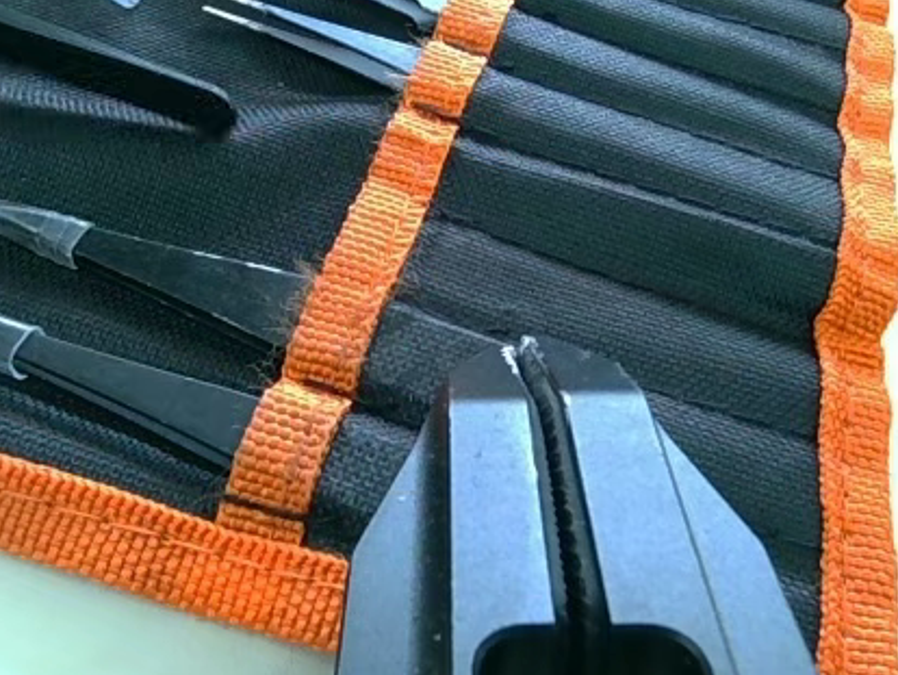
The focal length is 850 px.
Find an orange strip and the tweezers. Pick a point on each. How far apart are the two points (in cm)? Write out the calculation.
Orange strip: pixel (40, 513), depth: about 9.6 cm
Tweezers: pixel (35, 44), depth: about 12.6 cm
Difference across the image: about 6.5 cm
Depth difference = 12.6 - 9.6 = 3.0 cm
Total distance = sqrt(difference across the image^2 + depth difference^2) = sqrt(6.5^2 + 3.0^2) = 7.2 cm
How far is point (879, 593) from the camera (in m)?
0.103
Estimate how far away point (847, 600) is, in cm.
10.2
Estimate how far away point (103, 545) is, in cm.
9.6
